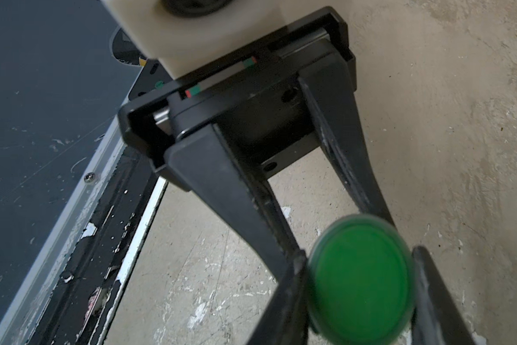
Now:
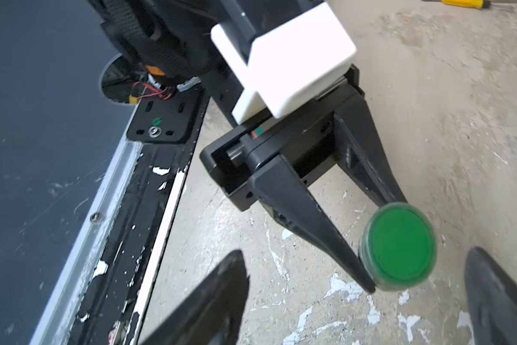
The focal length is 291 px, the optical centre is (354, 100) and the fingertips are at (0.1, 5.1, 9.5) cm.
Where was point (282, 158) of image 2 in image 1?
[214, 129]
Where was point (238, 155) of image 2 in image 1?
[165, 120]
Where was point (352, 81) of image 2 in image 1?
[338, 40]
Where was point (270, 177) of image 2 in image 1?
[193, 153]
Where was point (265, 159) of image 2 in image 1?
[191, 129]
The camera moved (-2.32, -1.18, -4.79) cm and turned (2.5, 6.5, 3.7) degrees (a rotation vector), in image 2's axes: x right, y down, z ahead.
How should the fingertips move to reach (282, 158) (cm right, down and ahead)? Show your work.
In image 1: (214, 129)
Lens distortion: small
With the camera's turn undone = (214, 129) rotated by (-2.5, -6.5, -3.7) degrees = (173, 155)
Shift in x = 173 - 282 = -109 px
Pixels from centre = 173 - 354 = -181 px
Depth = (focal length * move right - pixels from centre * move ahead) / shift = (291 * (-2.32) - (-181) * (-4.79)) / (-109) = (-675.12 - 866.99) / (-109) = -1542.11 / (-109) = 14.1 cm
Right of the camera: about -3.5 cm
Down from the camera: about 2.6 cm
From the fingertips = (right, down, depth) - fingertips = (-3.5, 2.6, 14.1) - (0.1, 5.1, 9.5) = (-3.6, -2.5, 4.6) cm
Between the fingers? no
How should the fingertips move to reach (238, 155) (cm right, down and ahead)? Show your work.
In image 1: (165, 120)
Lens distortion: small
With the camera's turn undone = (165, 120) rotated by (-2.5, -6.5, -3.7) degrees = (115, 150)
Shift in x = 115 - 238 = -123 px
Pixels from centre = 115 - 354 = -239 px
Depth = (focal length * move right - pixels from centre * move ahead) / shift = (291 * (-2.32) - (-239) * (-4.79)) / (-123) = (-675.12 - 1144.81) / (-123) = -1819.93 / (-123) = 14.8 cm
Right of the camera: about -5.9 cm
Down from the camera: about 2.6 cm
From the fingertips = (right, down, depth) - fingertips = (-5.9, 2.6, 14.8) - (0.1, 5.1, 9.5) = (-6.0, -2.5, 5.3) cm
Between the fingers? no
